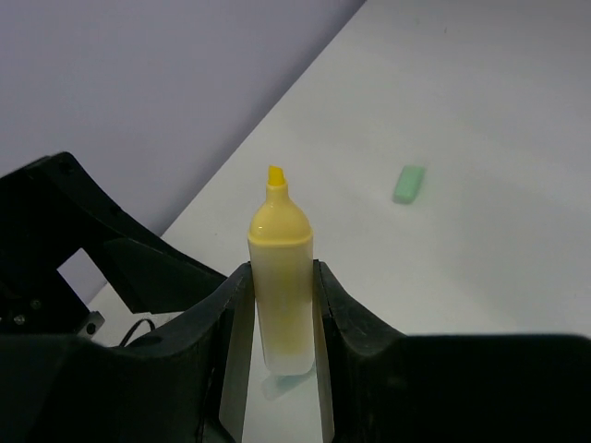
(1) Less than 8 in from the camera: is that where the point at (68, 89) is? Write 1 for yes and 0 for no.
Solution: 0
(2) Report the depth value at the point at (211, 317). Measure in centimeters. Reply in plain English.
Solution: The depth of the point at (211, 317) is 9.0 cm.
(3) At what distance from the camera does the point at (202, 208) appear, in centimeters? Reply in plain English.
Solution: The distance between the lens and the point at (202, 208) is 60.8 cm.
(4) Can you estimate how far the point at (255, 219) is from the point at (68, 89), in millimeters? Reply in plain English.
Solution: A straight line from the point at (68, 89) to the point at (255, 219) would be 452 mm long.
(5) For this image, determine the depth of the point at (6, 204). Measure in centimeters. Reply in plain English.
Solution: The range from the camera to the point at (6, 204) is 16.4 cm.
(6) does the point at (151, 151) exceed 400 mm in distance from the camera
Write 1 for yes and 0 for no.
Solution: 1
